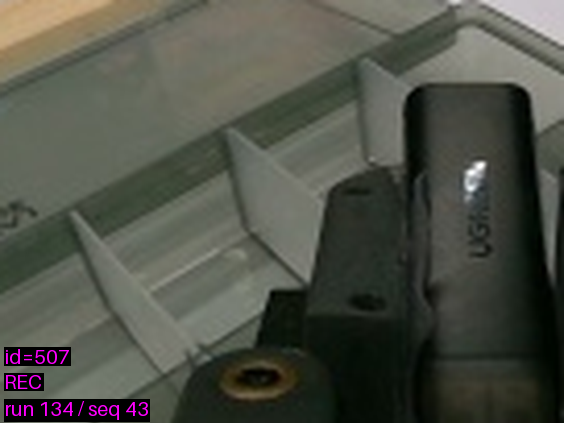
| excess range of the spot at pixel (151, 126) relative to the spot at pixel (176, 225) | 5.6 centimetres |
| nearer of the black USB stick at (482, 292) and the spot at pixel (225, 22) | The black USB stick at (482, 292) |
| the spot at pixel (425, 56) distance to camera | 29.3 centimetres |
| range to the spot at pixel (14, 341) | 25.7 centimetres |
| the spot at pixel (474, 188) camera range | 10.6 centimetres |
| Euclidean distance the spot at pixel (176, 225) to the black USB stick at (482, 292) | 17.8 centimetres |
